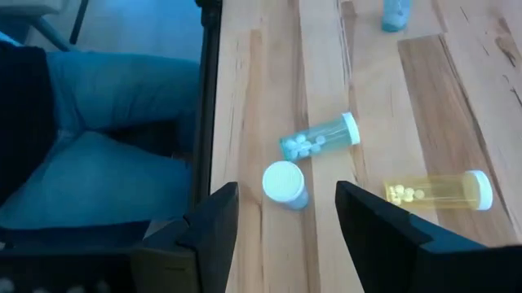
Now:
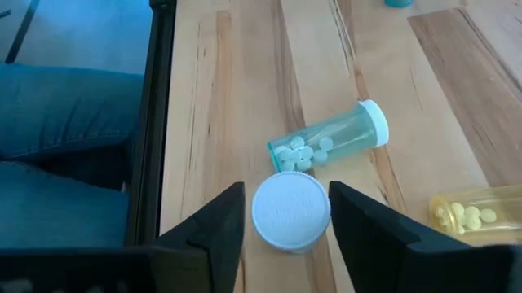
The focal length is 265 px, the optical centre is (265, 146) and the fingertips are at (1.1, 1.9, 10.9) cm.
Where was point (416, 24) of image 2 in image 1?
[403, 47]
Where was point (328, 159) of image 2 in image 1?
[320, 150]
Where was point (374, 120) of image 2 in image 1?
[350, 127]
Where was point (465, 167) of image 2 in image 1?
[414, 161]
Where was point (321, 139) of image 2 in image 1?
[317, 137]
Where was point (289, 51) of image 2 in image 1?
[302, 68]
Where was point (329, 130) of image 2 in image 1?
[322, 131]
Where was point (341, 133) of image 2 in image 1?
[329, 134]
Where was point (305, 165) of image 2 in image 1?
[305, 153]
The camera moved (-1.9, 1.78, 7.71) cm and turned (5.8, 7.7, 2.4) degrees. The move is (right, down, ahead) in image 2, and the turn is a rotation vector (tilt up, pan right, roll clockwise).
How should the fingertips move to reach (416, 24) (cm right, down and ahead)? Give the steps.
Match in image 1: (403, 47)
Lens distortion: small
Without the rotation = (403, 47) rotated by (-5.8, -7.7, -2.4) degrees = (354, 77)
Parallax in x = 354 - 416 = -62 px
Pixels from centre = 354 - 265 = 89 px
Depth = (focal length · move right - pixels from centre · move ahead) / parallax = (265 · (-1.9) - 89 · 7.71) / (-62) = (-503.5 - 686.19) / (-62) = -1189.69 / (-62) = 19.2 cm
Right of the camera ≈ 11.0 cm
Down from the camera ≈ -9.0 cm
Offset = (right, down, depth) - fingertips = (11.0, -9.0, 19.2) - (1.1, 1.9, 10.9) = (9.9, -10.9, 8.3) cm
Would the fingertips close on that exact spot? no
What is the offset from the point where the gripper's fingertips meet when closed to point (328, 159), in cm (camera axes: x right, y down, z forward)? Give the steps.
Match in image 1: (320, 150)
Lens distortion: small
Without the rotation = (320, 150) rotated by (-5.8, -7.7, -2.4) degrees = (285, 175)
Parallax in x = 285 - 328 = -43 px
Pixels from centre = 285 - 265 = 20 px
Depth = (focal length · move right - pixels from centre · move ahead) / parallax = (265 · (-1.9) - 20 · 7.71) / (-43) = (-503.5 - 154.2) / (-43) = -657.7 / (-43) = 15.3 cm
Right of the camera = (x - centre x) · depth / focal length = (328 - 265) · 15.3 / 265 = 3.6 cm
Down from the camera = (y - centre y) · depth / focal length = (159 - 146) · 15.3 / 265 = 0.8 cm
Offset = (right, down, depth) - fingertips = (3.6, 0.8, 15.3) - (1.1, 1.9, 10.9) = (2.5, -1.1, 4.4) cm
Would the fingertips close on that exact spot? no
